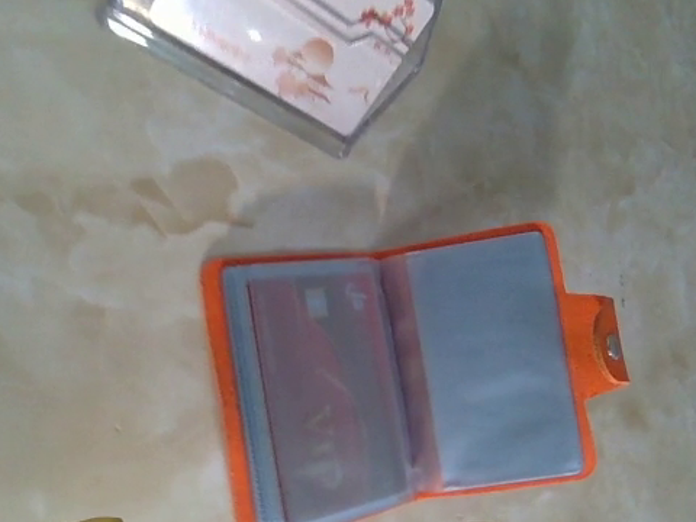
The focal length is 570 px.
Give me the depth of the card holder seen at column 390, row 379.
~0.221 metres
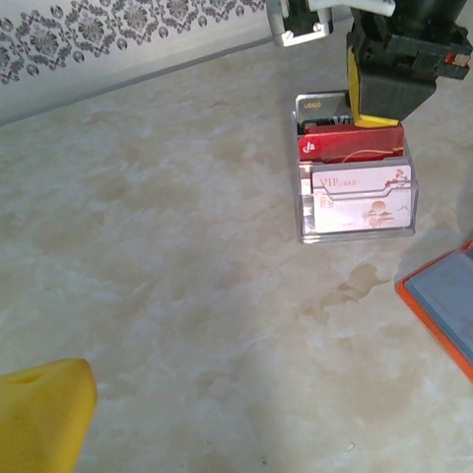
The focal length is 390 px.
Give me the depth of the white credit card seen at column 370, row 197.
~0.341 metres
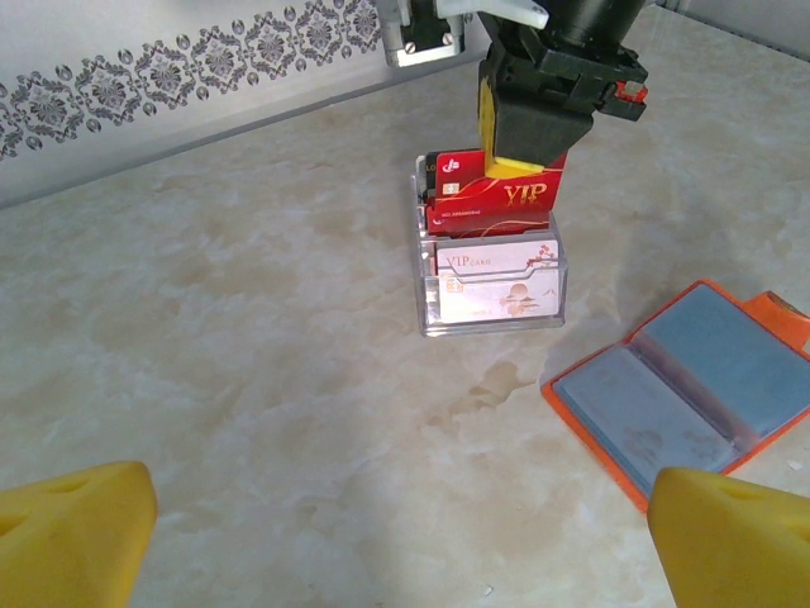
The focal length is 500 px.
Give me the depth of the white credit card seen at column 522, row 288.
~0.359 metres
